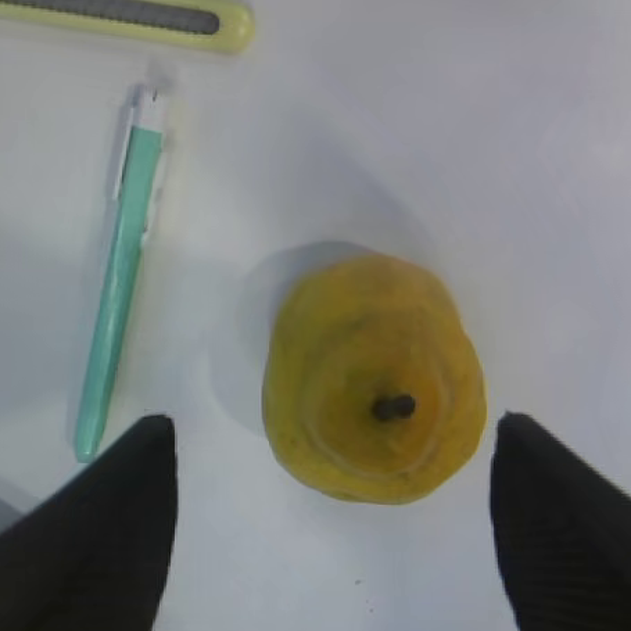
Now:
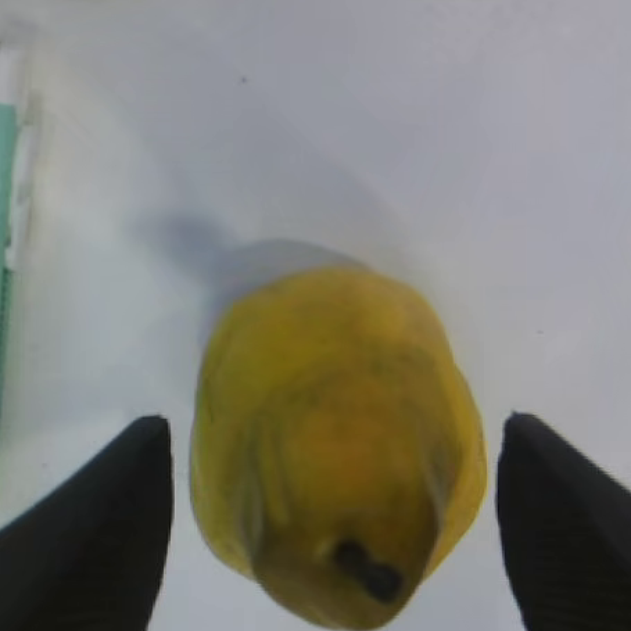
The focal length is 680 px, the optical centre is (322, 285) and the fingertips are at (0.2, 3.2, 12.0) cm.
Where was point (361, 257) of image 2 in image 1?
[395, 254]
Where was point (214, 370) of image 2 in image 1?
[286, 320]
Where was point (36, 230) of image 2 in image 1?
[163, 223]
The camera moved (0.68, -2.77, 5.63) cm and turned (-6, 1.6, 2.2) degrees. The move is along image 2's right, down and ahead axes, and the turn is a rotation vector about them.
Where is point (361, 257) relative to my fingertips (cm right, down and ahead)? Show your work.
Same point in image 1: (395, 254)
Lens distortion: small
With the camera's turn undone = (395, 254) rotated by (6, -1.6, -2.2) degrees = (374, 180)
Parallax in y = 180 − 257 = -77 px
Pixels from centre = 180 − 285 = -105 px
Depth = (focal length × move down − pixels from centre × move ahead) ÷ parallax = (680 × (-2.77) − (-105) × 5.63) ÷ (-77) = (-1883.6 − (-591.15)) ÷ (-77) = -1292.45 ÷ (-77) = 16.8 cm
Right of the camera = (x − centre x) × depth ÷ focal length = (361 − 322) × 16.8 ÷ 680 = 1.0 cm
Down from the camera = (y − centre y) × depth ÷ focal length = (257 − 285) × 16.8 ÷ 680 = -0.7 cm
Offset = (right, down, depth) − fingertips = (1.0, -0.7, 16.8) − (0.2, 3.2, 12.0) = (0.8, -3.9, 4.8) cm
Between the fingers? no
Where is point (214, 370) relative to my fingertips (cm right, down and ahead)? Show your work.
Same point in image 1: (286, 320)
Lens distortion: small
With the camera's turn undone = (286, 320) rotated by (6, -1.6, -2.2) degrees = (267, 250)
Parallax in y = 250 − 370 = -120 px
Pixels from centre = 250 − 285 = -35 px
Depth = (focal length × move down − pixels from centre × move ahead) ÷ parallax = (680 × (-2.77) − (-35) × 5.63) ÷ (-120) = (-1883.6 − (-197.05)) ÷ (-120) = -1686.55 ÷ (-120) = 14.1 cm
Right of the camera = (x − centre x) × depth ÷ focal length = (214 − 322) × 14.1 ÷ 680 = -2.2 cm
Down from the camera = (y − centre y) × depth ÷ focal length = (370 − 285) × 14.1 ÷ 680 = 1.8 cm
Offset = (right, down, depth) − fingertips = (-2.2, 1.8, 14.1) − (0.2, 3.2, 12.0) = (-2.4, -1.4, 2.1) cm
Between the fingers? no
